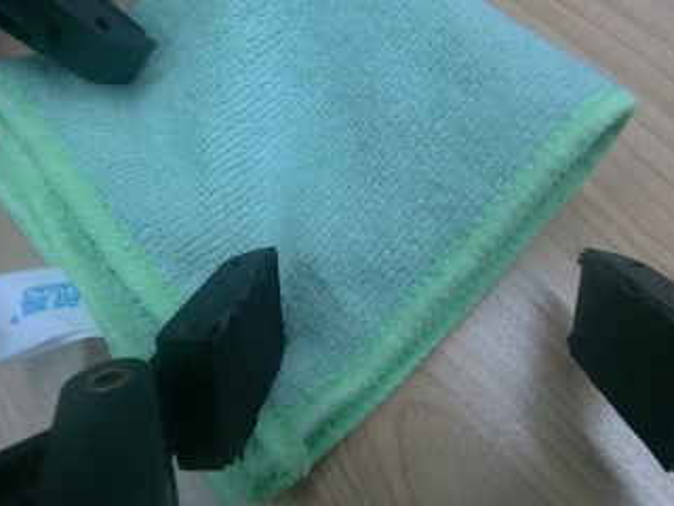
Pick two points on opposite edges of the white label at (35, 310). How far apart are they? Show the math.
Physical span ≈ 1.6 cm
Endpoints: (24, 271), (45, 344)
Apparent span = √((45 − 24)² + (344 − 271)²) = 76 px
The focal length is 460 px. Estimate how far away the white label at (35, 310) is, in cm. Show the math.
Depth = focal length × physical span / apparent span = 460 × 1.6 / 76 = 9.7 cm
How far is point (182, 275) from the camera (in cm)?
9.1
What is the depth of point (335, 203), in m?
0.093
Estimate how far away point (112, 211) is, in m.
0.094
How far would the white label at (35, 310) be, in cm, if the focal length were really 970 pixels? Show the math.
Depth = focal length × physical span / apparent span = 970 × 1.6 / 76 = 20.4 cm
